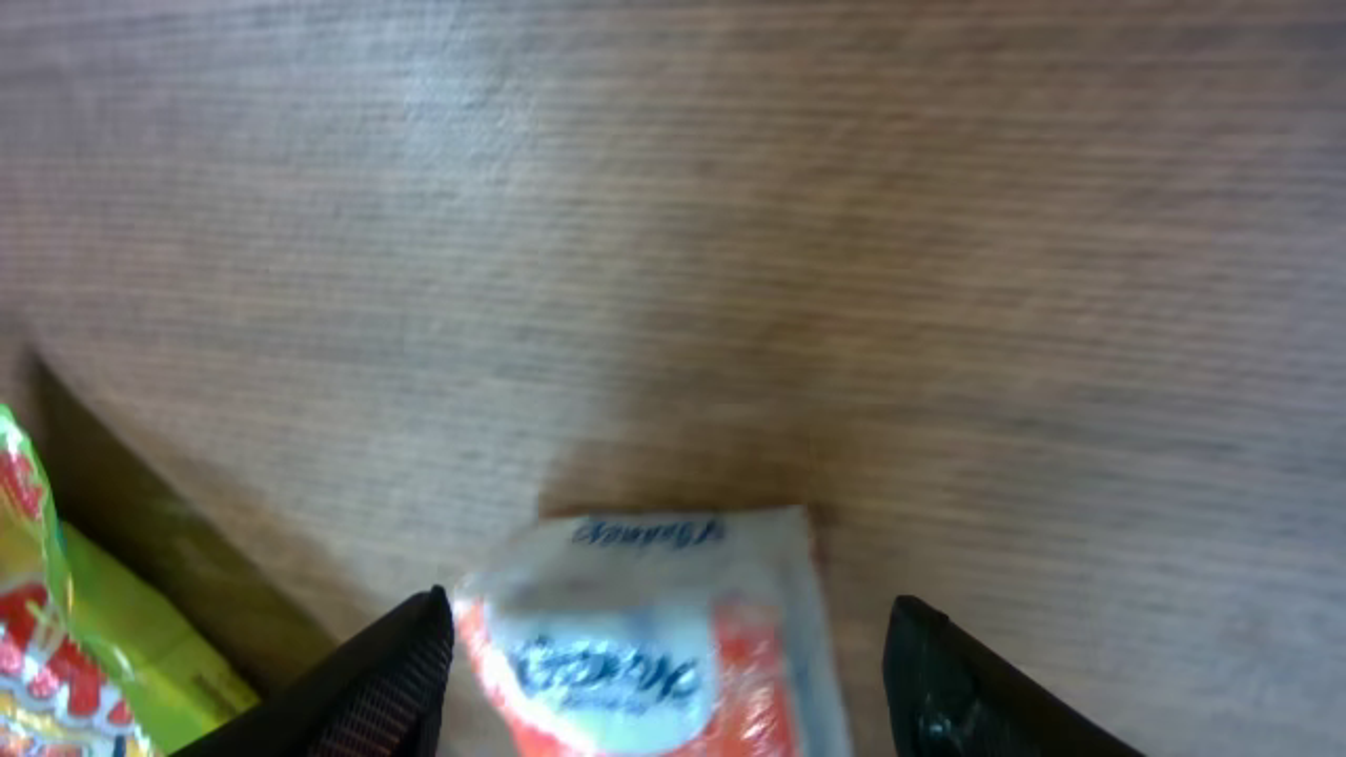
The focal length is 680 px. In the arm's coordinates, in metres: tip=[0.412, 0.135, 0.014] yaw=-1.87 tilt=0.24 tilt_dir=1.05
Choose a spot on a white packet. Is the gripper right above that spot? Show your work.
White packet: at (642, 619)
Spot straight below the gripper: (665, 626)
Offset right in the image ≈ -0.003 m
Offset up in the image ≈ 0.001 m
Image right, in the arm's axes = (cos(yaw), sin(yaw)) = (cos(-1.87), sin(-1.87)) = (-0.295, -0.956)
Image up, in the arm's axes = (-sin(yaw), cos(yaw)) = (0.956, -0.295)
Move = offset right * image right + offset up * image up = -0.003 * (-0.295, -0.956) + 0.001 * (0.956, -0.295) = (0.002, 0.003) m
Goal = tip + move = (0.412, 0.135) + (0.002, 0.003) = (0.414, 0.138) m
Distance to move = sqrt(0.002^2 + 0.003^2) = 0.004 m
Lined up (within 0.02 m)? 0.004 < 0.02, so yes
